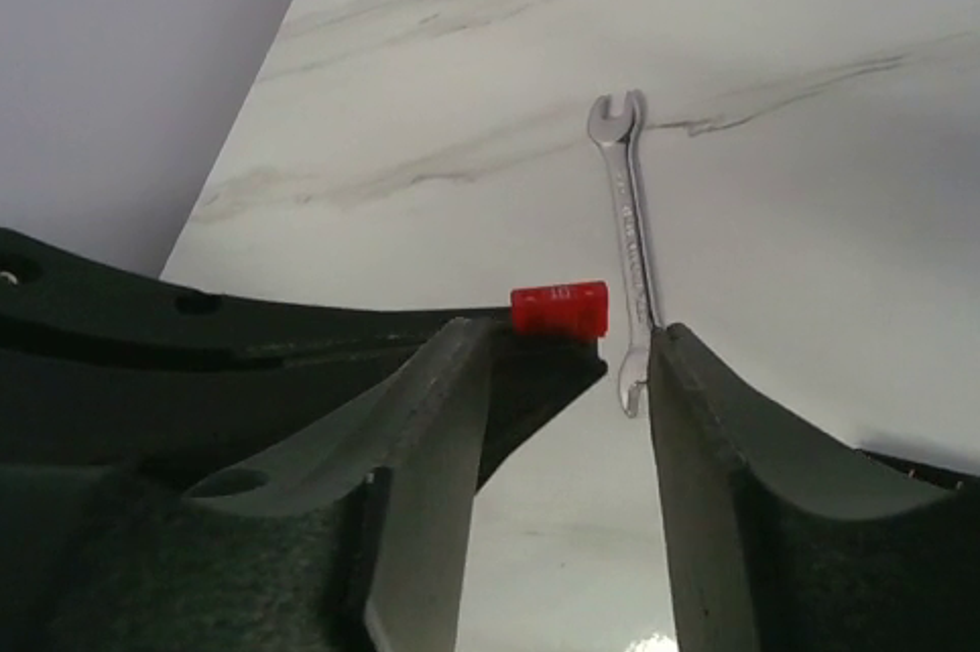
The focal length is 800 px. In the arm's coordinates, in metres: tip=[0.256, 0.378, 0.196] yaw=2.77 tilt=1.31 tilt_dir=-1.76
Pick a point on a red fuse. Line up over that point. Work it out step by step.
Red fuse: at (558, 309)
Spot straight below the gripper: (592, 353)
Offset right in the image ≈ -0.003 m
Offset up in the image ≈ 0.008 m
Image right, in the arm's axes = (cos(yaw), sin(yaw)) = (cos(2.77), sin(2.77)) = (-0.932, 0.363)
Image up, in the arm's axes = (-sin(yaw), cos(yaw)) = (-0.363, -0.932)
Move = offset right × image right + offset up × image up = -0.003 × (-0.932, 0.363) + 0.008 × (-0.363, -0.932) = (0.000, -0.009) m
Target = tip + move = (0.256, 0.378) + (0.000, -0.009) = (0.256, 0.369) m
Length of the move = √(0.000² + (-0.009)²) = 0.009 m
Lined up to begin with (within 0.02 m)? 0.009 < 0.02, so yes
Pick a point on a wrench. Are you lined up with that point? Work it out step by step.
Wrench: at (615, 135)
Spot straight below the gripper: (592, 353)
Offset right in the image ≈ -0.091 m, ignoring height (the point only appears right of the landing spot because of the viewpoint)
Offset up in the image ≈ 0.151 m
Image right, in the arm's axes = (cos(yaw), sin(yaw)) = (cos(2.77), sin(2.77)) = (-0.932, 0.363)
Image up, in the arm's axes = (-sin(yaw), cos(yaw)) = (-0.363, -0.932)
Move = offset right × image right + offset up × image up = -0.091 × (-0.932, 0.363) + 0.151 × (-0.363, -0.932) = (0.030, -0.174) m
Target = tip + move = (0.256, 0.378) + (0.030, -0.174) = (0.286, 0.204) m
Length of the move = √(0.030² + (-0.174)²) = 0.177 m
Lined up (within 0.02 m)? 0.177 ≥ 0.02, so no
